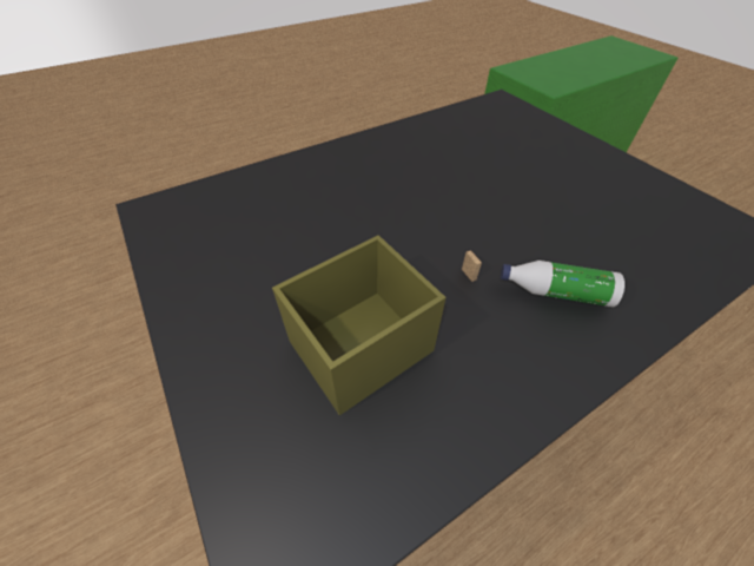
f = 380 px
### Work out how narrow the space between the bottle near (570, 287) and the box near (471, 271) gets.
0.043 meters

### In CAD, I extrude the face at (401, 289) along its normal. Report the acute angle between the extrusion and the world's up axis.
90°

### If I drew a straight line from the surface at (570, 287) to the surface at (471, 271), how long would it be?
0.177 meters

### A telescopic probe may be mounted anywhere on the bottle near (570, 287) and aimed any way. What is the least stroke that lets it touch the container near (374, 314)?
0.196 meters

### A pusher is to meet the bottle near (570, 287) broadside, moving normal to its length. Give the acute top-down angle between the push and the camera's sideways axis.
77°

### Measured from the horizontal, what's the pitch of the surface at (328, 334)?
0°

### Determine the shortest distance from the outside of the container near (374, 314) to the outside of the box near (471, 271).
0.167 meters

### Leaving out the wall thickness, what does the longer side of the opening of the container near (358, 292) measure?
0.177 meters

